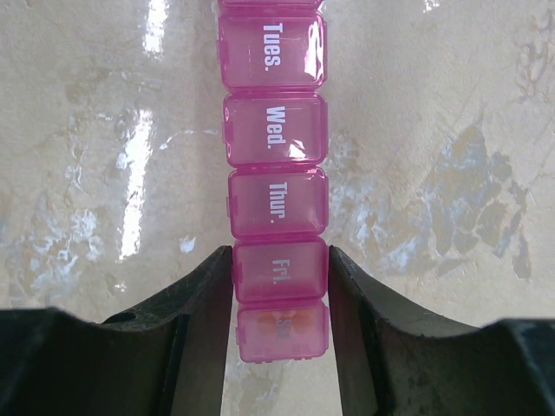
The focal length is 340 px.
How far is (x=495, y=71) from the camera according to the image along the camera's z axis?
201 millimetres

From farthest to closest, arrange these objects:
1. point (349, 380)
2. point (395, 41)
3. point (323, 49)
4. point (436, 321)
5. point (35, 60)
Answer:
point (395, 41) > point (35, 60) > point (323, 49) > point (349, 380) > point (436, 321)

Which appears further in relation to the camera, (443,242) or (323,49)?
(443,242)

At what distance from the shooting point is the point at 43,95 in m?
0.170

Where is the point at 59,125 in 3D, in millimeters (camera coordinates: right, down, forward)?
(-116, -45, 173)

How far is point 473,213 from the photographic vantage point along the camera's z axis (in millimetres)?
218

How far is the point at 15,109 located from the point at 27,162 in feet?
0.086

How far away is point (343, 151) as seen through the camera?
19.7cm

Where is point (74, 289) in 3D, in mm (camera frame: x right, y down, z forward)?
(-119, 43, 191)

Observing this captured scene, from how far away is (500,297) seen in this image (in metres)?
0.234

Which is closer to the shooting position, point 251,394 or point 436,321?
point 436,321

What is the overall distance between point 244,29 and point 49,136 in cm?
12.1

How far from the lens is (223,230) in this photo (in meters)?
0.196

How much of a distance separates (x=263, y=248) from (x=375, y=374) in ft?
0.245

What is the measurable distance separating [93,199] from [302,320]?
0.128 meters

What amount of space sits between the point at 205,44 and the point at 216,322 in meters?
0.142

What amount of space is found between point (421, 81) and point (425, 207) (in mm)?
75

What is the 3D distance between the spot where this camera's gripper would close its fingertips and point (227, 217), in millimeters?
57

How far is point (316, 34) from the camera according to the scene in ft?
0.411

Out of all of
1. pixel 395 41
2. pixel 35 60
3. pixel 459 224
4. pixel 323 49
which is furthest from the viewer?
pixel 459 224

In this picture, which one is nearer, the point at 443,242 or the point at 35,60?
the point at 35,60

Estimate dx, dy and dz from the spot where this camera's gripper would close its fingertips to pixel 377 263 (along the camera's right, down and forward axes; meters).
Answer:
(0.060, 0.014, 0.065)

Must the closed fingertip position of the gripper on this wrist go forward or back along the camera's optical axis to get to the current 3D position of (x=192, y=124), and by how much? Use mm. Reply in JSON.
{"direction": "forward", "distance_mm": 33}

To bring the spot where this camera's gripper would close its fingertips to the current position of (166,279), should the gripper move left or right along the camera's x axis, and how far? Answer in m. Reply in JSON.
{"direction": "left", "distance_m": 0.067}

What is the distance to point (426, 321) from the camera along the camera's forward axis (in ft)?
0.235

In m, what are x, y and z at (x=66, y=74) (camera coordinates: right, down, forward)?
(-0.109, -0.069, 0.169)

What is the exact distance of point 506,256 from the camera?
0.228 meters
